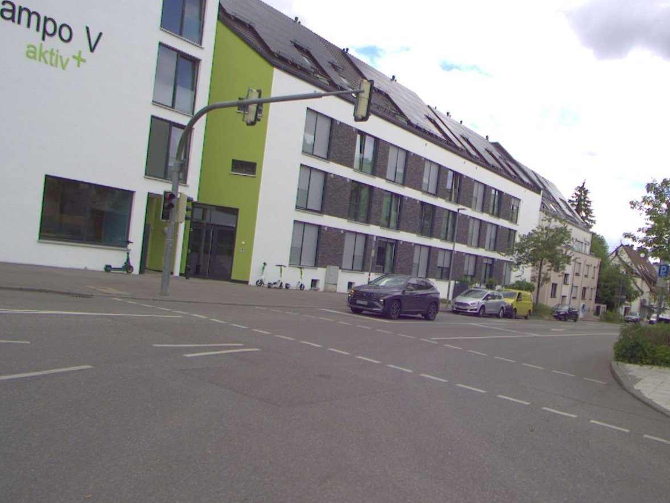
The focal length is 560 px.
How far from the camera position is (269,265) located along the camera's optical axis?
29.6 m

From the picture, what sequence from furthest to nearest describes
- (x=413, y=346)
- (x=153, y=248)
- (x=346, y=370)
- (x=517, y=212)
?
(x=517, y=212) > (x=153, y=248) > (x=413, y=346) > (x=346, y=370)

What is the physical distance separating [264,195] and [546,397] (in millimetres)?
22236

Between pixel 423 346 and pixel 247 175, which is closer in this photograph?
pixel 423 346

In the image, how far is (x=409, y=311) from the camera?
2081 centimetres

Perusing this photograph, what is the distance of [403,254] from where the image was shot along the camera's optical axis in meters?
38.2

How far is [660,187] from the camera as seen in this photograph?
16.2 meters

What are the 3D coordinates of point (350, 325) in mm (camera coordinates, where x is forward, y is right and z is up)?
(14880, 441, -1903)

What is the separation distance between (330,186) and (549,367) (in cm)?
2188

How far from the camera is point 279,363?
8386mm

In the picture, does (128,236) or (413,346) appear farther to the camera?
(128,236)

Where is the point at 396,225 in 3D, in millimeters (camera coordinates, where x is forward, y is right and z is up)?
(37676, 4194, 1641)

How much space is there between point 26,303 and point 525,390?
960 cm

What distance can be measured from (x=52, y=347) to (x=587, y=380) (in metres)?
9.27

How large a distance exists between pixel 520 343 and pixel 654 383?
229 inches

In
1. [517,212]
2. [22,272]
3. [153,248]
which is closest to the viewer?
[22,272]

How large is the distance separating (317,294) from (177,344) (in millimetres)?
20023

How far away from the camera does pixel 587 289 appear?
66210 millimetres

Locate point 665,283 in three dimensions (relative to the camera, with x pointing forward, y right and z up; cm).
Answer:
(1716, 1094, -99)

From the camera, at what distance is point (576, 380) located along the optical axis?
1050 centimetres

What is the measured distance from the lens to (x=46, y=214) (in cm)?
2479

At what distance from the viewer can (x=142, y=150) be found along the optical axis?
79.5 ft

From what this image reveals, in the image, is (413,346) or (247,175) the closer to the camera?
(413,346)
